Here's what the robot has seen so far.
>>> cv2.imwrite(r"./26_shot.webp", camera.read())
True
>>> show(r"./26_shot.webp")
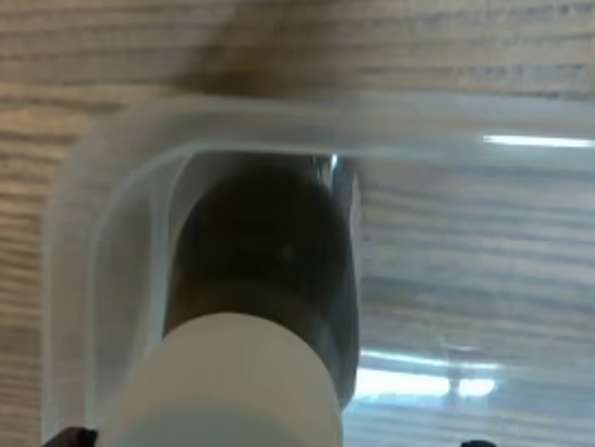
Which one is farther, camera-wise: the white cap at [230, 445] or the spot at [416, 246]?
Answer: the spot at [416, 246]
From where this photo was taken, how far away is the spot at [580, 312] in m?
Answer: 0.193 metres
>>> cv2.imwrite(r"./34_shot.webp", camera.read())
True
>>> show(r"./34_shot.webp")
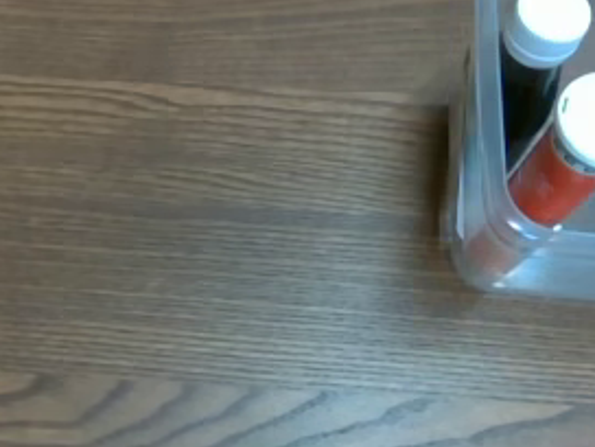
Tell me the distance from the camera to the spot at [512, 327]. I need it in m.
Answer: 0.352 metres
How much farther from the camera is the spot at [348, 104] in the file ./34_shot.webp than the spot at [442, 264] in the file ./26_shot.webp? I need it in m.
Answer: 0.201 metres
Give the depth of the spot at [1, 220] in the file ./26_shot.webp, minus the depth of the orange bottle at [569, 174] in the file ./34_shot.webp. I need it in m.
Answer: -0.051 metres
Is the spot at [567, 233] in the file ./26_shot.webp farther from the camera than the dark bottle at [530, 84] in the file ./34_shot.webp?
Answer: no
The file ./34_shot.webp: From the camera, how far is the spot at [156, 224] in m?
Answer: 0.361 metres
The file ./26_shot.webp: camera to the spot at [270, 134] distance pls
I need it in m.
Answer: 0.185 metres
